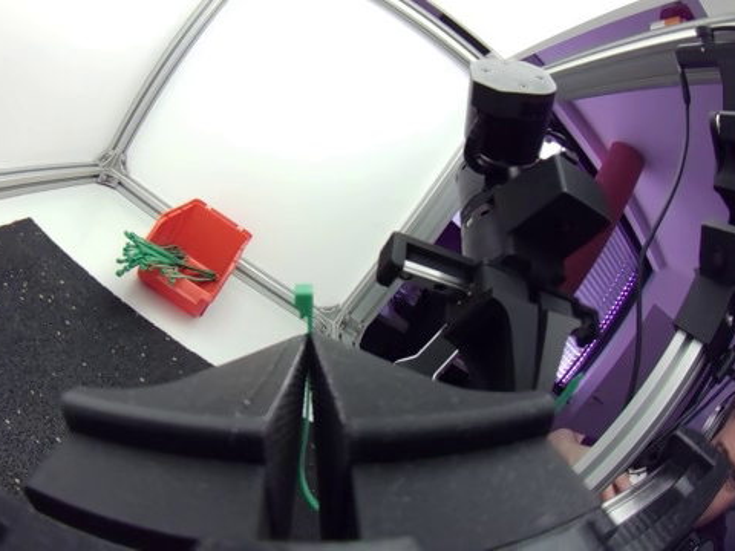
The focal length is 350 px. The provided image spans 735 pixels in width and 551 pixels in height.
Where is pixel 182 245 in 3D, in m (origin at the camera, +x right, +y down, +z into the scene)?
(-0.384, -0.059, 0.651)

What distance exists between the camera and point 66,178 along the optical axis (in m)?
0.495

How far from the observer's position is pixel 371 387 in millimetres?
58

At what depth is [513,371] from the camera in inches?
5.85

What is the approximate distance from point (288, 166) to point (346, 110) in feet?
0.610

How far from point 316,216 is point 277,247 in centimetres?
11.8

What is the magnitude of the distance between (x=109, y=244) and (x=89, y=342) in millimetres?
272

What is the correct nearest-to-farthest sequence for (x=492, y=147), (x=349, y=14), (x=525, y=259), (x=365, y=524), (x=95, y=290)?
1. (x=365, y=524)
2. (x=525, y=259)
3. (x=492, y=147)
4. (x=95, y=290)
5. (x=349, y=14)

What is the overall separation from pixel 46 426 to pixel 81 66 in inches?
23.46

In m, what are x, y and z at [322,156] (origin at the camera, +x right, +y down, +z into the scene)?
(-0.098, -0.269, 0.752)

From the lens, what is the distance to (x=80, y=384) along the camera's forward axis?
9.91 inches

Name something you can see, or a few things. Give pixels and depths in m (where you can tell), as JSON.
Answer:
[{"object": "table", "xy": [14, 207], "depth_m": 0.337}, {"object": "red box", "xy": [207, 230], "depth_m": 0.652}, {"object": "green cable tie", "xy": [305, 299]}]

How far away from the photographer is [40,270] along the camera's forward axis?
30.4 centimetres

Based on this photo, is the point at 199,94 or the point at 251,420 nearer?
the point at 251,420

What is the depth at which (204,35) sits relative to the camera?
24.10 inches

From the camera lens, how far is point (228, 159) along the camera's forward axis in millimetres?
724

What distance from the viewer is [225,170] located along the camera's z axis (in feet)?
2.397

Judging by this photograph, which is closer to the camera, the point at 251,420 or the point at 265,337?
the point at 251,420
